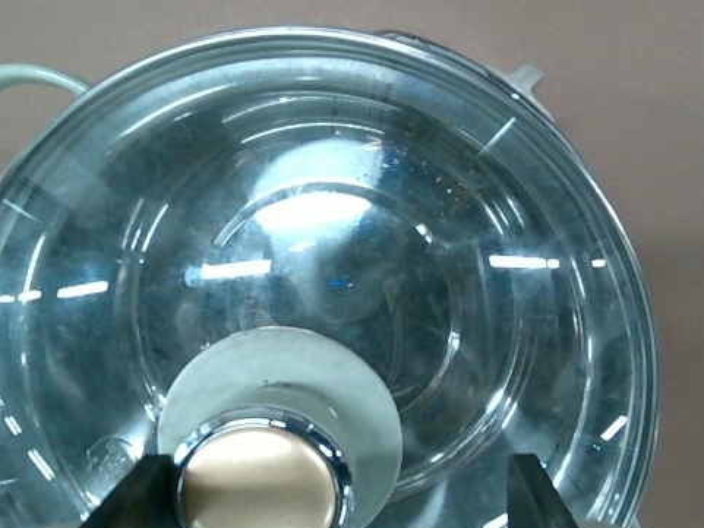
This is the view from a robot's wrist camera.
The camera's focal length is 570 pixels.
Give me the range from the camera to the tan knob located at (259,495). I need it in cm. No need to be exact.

approx. 14 cm

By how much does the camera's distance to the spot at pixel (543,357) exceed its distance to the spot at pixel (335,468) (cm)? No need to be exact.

approx. 7 cm

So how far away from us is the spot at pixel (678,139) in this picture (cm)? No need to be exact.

approx. 30 cm

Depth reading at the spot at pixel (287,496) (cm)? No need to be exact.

approx. 14 cm

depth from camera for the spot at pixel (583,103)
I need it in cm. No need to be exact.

approx. 30 cm

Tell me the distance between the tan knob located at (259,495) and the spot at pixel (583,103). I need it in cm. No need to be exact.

approx. 26 cm

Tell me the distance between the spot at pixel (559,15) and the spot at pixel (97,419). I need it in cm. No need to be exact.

approx. 29 cm

